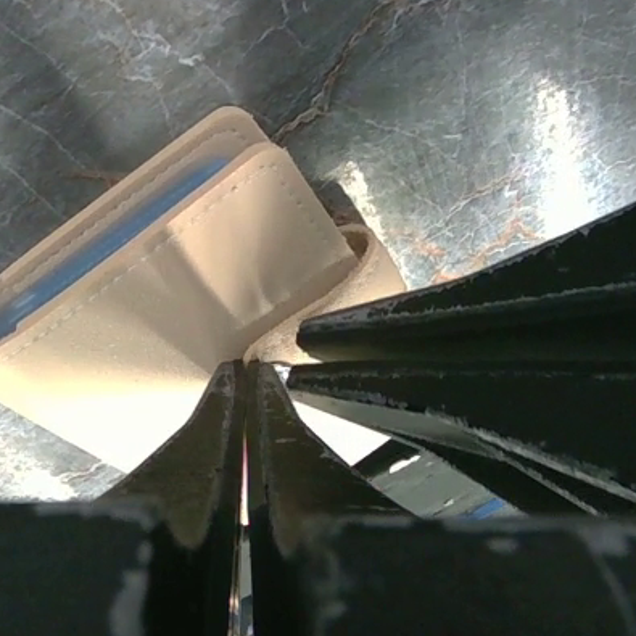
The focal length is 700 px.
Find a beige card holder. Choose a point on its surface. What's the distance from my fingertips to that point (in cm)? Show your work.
Where the fingertips would meet: pixel (246, 377), depth: about 14.9 cm
Beige card holder: pixel (195, 297), depth: about 13.9 cm
Forward = object depth - fingertip depth = 13.9 - 14.9 = -1.0 cm
Right of the fingertips: about -1.0 cm
Down from the fingertips: about -1.7 cm
Distance = sqrt(forward^2 + right^2 + down^2) = sqrt((-1.0)^2 + (-1.0)^2 + (-1.7)^2) = 2.2 cm
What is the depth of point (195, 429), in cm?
10.4
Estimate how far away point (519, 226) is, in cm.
17.6
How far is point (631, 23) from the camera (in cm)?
14.5
